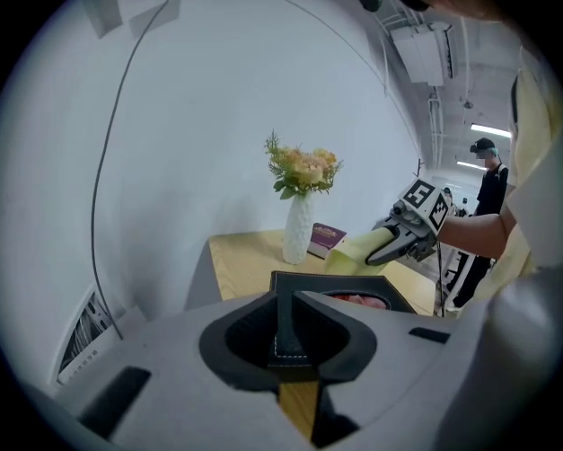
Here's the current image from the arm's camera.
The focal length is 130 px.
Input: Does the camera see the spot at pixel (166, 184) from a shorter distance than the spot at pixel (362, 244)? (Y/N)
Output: N
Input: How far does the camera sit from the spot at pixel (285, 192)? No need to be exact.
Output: 300 mm
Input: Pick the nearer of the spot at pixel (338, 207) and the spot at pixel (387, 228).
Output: the spot at pixel (387, 228)
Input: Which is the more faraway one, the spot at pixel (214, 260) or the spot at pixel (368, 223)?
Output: the spot at pixel (368, 223)
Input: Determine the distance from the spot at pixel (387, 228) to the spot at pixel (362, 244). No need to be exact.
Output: 69 mm
